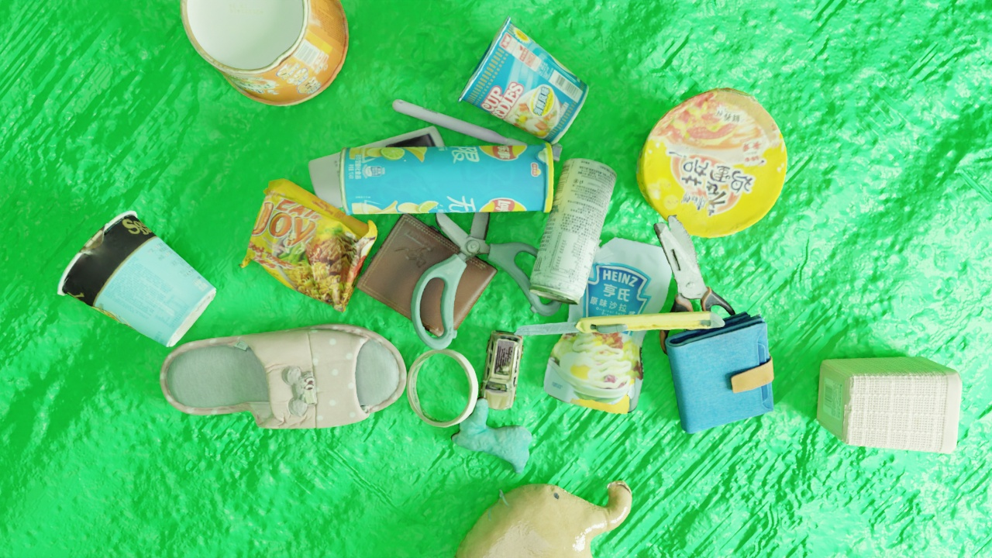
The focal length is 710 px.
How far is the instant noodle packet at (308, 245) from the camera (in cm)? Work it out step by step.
Endpoints: (255, 219), (361, 267)
True span: about 12.4 cm
Span in pixels = sqrt((361 - 255)^2 + (267 - 219)^2) = 116 px
Depth = focal length * true span / span in pixels = 710 * 12.4 / 116 = 75.9 cm
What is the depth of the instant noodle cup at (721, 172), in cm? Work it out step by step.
Endpoints: (638, 162), (787, 162)
True span: about 15.2 cm
Span in pixels = 787 - 638 = 149 px
Depth = focal length * true span / span in pixels = 710 * 15.2 / 149 = 72.4 cm
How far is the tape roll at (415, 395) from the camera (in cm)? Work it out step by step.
Endpoints: (443, 349), (443, 427)
True span: about 8.7 cm
Span in pixels = 427 - 349 = 78 px
Depth = focal length * true span / span in pixels = 710 * 8.7 / 78 = 79.2 cm
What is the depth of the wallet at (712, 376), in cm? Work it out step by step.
Endpoints: (724, 319), (744, 419)
True span: about 11.1 cm
Span in pixels = sqrt((744 - 724)^2 + (419 - 319)^2) = 102 px
Depth = focal length * true span / span in pixels = 710 * 11.1 / 102 = 77.3 cm
